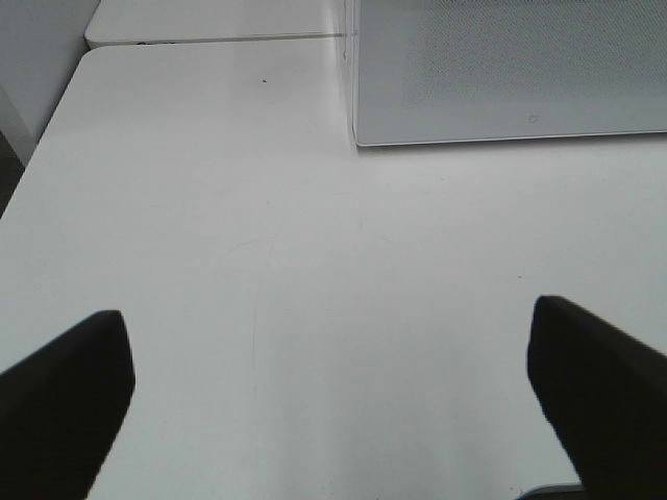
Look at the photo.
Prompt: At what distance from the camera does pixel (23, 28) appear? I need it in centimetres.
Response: 56.5 cm

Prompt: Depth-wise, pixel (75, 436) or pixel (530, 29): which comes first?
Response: pixel (75, 436)

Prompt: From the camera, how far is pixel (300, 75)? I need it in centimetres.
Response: 64.8 cm

